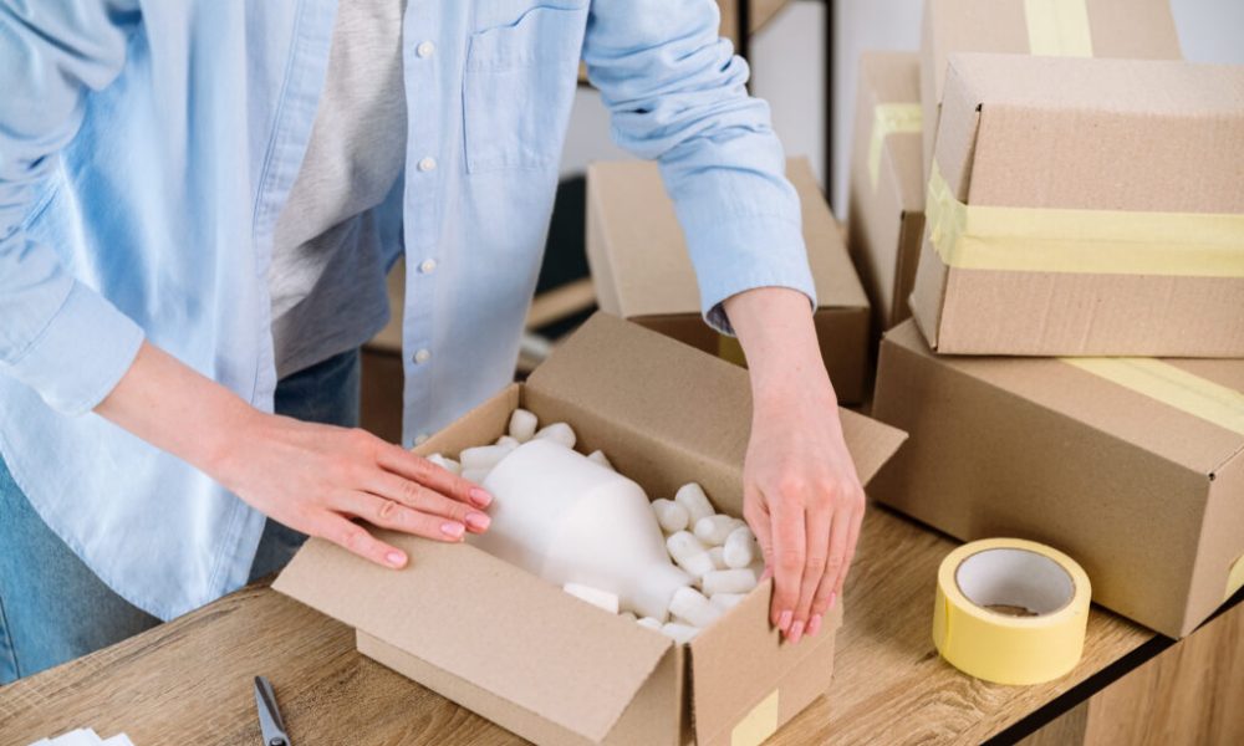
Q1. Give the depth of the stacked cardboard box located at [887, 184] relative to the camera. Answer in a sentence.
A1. I'd estimate 1.9 meters.

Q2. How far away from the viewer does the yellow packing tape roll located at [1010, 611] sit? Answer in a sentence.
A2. The depth is 1.7 meters.

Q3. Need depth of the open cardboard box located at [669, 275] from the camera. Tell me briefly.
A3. About 1.9 meters from the camera.

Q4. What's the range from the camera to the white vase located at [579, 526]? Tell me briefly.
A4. About 1.5 meters from the camera.

